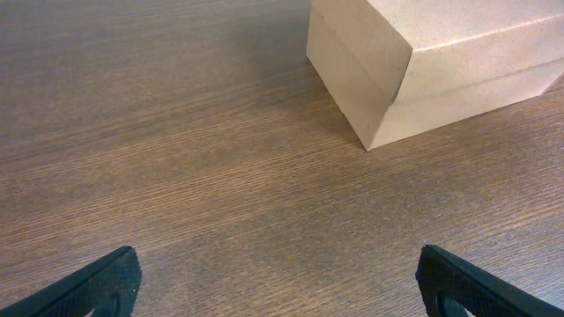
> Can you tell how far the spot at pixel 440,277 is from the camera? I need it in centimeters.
8.3 cm
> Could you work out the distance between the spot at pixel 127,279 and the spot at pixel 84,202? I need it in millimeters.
162 mm
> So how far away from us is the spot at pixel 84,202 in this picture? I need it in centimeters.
21.3 cm
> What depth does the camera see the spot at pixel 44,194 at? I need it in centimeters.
21.7 cm
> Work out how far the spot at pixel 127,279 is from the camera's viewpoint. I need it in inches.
3.4 in
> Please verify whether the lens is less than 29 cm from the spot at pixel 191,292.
yep
